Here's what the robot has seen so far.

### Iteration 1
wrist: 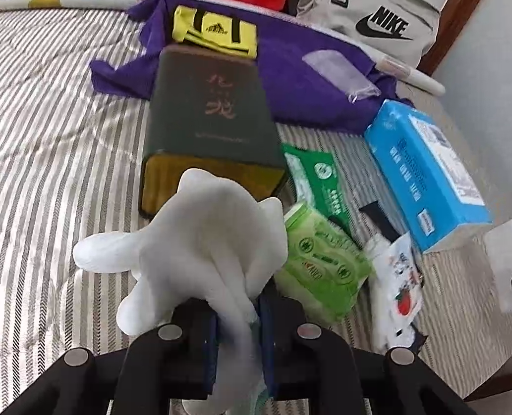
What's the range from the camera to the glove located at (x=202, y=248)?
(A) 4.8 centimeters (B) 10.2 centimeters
B
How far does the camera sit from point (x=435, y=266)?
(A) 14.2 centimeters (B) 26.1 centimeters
B

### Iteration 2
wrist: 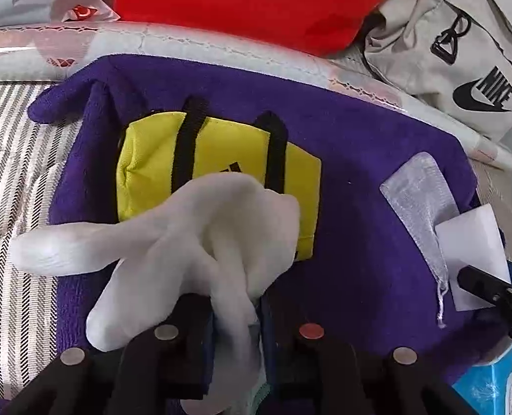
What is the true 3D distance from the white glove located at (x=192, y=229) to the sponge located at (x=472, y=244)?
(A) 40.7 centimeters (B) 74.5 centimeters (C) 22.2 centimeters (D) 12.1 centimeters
C
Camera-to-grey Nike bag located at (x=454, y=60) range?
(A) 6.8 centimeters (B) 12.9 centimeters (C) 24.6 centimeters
C
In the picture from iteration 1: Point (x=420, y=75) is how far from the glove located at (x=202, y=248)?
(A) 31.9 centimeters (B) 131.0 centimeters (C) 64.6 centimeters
C
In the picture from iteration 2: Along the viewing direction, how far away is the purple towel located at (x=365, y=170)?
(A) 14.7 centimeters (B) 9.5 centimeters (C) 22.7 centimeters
C
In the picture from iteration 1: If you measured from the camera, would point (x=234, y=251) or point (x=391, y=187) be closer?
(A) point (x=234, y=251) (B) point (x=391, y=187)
A
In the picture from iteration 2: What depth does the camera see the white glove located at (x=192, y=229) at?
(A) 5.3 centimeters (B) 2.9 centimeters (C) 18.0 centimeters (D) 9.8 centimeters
D
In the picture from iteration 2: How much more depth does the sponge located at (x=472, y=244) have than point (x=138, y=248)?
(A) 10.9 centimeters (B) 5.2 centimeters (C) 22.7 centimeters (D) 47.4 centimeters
A
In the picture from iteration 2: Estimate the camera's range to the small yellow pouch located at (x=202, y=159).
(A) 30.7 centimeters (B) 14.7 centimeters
B
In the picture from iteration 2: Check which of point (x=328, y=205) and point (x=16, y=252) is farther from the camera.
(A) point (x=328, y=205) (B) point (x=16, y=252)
A
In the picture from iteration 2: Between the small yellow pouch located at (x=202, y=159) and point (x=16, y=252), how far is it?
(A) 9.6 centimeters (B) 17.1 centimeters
A
